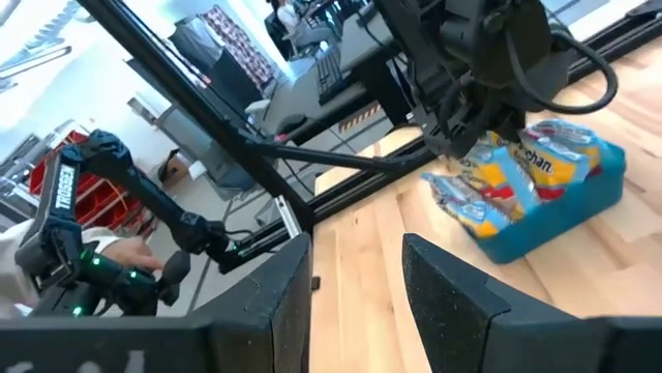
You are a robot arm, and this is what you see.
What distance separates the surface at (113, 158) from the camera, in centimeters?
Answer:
65.5 cm
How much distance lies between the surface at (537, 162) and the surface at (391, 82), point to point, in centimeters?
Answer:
63.4 cm
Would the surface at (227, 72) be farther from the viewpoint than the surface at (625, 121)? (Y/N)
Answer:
Y
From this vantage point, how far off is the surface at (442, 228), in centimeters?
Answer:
52.2 cm
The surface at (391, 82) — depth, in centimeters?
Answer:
93.5 cm
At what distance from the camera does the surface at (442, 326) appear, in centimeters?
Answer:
7.7 cm
